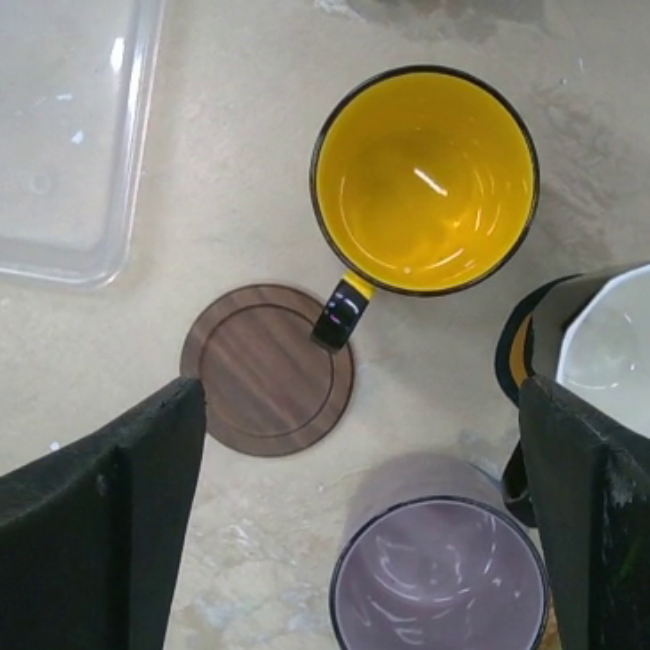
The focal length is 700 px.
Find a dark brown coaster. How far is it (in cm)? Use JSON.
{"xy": [277, 393], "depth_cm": 36.3}
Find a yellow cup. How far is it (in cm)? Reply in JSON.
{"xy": [423, 158], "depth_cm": 34.8}
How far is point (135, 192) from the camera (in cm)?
36.3
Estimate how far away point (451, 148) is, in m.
0.343
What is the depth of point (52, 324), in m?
0.369
